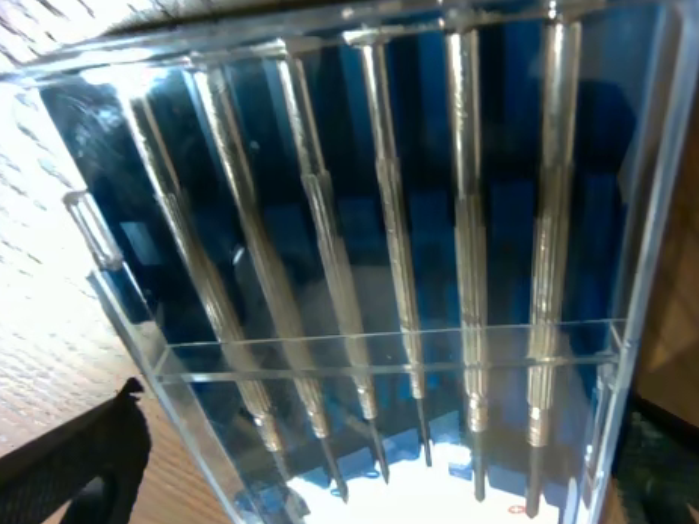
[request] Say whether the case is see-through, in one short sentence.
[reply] Yes, the case is made of clear plastic.
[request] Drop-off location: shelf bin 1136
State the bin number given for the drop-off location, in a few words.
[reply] Bin 1136
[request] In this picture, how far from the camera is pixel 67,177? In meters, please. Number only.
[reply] 0.074
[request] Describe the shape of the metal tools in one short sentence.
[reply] They are long, thin rods with narrow tips.
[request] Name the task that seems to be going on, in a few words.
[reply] Gripping a case of small screwdrivers
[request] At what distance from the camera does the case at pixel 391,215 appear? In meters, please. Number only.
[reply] 0.068
